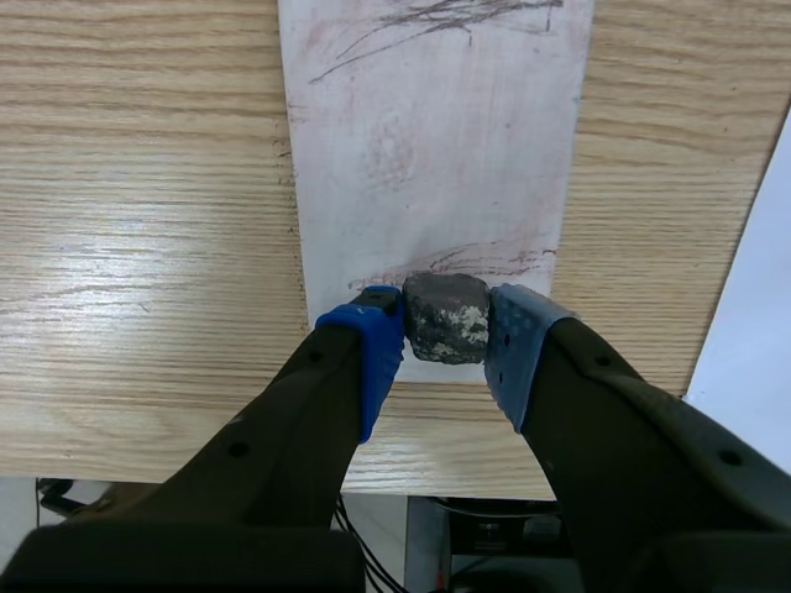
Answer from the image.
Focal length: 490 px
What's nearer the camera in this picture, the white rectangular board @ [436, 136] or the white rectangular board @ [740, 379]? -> white rectangular board @ [436, 136]
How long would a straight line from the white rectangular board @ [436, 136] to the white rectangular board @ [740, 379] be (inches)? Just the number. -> 4.6
